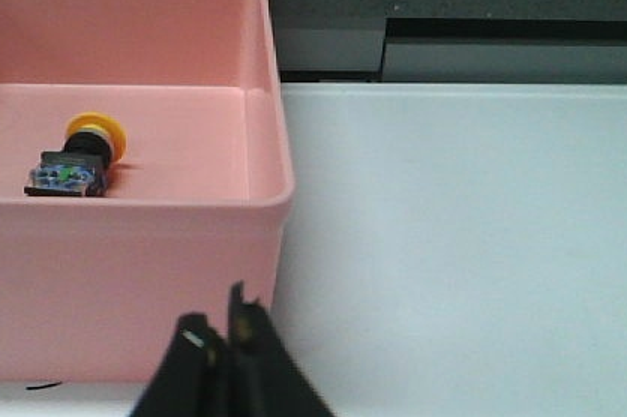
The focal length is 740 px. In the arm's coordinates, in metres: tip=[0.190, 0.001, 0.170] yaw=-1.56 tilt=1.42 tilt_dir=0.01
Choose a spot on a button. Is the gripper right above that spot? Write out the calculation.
Button: pixel (80, 155)
Spot straight below the gripper: below the picture
Gap right in the picture ≈ -0.082 m
Gap up in the picture ≈ 0.289 m
Picture right, in the arm's axes = (cos(yaw), sin(yaw)) = (cos(-1.56), sin(-1.56)) = (0.011, -1.000)
Picture up, in the arm's axes = (-sin(yaw), cos(yaw)) = (1.000, 0.011)
Move = gap right × picture right + gap up × picture up = -0.082 × (0.011, -1.000) + 0.289 × (1.000, 0.011) = (0.288, 0.085) m
Target = tip + move = (0.190, 0.001) + (0.288, 0.085) = (0.478, 0.086) m
Distance to move = √(0.288² + 0.085²) = 0.300 m
Lined up (within 0.02 m)? 0.300 ≥ 0.02, so no
